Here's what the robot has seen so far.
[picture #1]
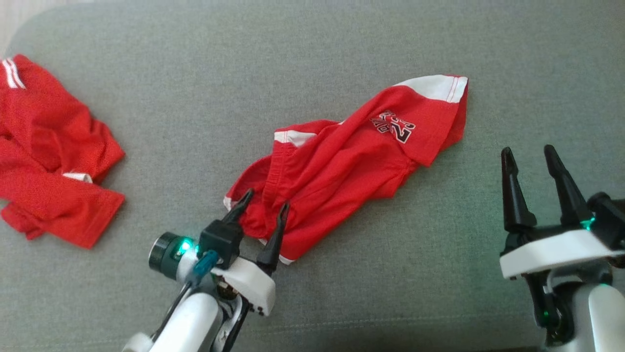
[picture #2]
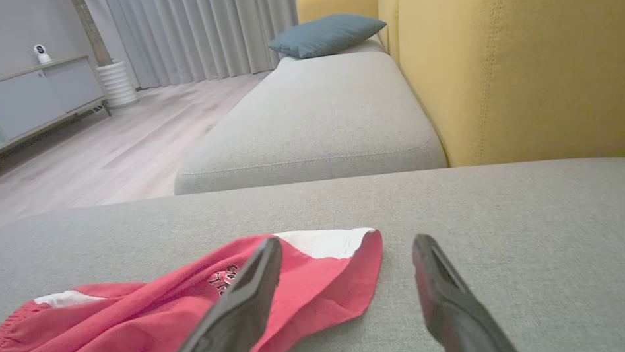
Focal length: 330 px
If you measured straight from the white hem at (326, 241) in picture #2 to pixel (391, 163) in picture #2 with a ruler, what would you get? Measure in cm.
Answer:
The white hem at (326, 241) in picture #2 and pixel (391, 163) in picture #2 sit about 36 centimeters from each other.
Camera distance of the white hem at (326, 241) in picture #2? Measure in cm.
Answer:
The camera is separated from the white hem at (326, 241) in picture #2 by 28 centimeters.
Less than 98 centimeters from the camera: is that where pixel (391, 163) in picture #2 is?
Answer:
yep
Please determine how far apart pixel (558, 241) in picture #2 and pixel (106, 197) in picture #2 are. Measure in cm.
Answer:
Straight-line distance, pixel (558, 241) in picture #2 to pixel (106, 197) in picture #2: 166 centimeters.
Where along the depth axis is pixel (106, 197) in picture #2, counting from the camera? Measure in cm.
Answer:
Along the camera's viewing axis, pixel (106, 197) in picture #2 is 148 centimeters out.
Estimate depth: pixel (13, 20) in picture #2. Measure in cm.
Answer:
From the lens, pixel (13, 20) in picture #2 is about 264 centimeters away.
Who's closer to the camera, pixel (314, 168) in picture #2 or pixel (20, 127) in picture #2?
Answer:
Out of pixel (314, 168) in picture #2 and pixel (20, 127) in picture #2, closest to the camera is pixel (314, 168) in picture #2.
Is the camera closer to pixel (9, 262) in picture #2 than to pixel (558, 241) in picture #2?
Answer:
nope
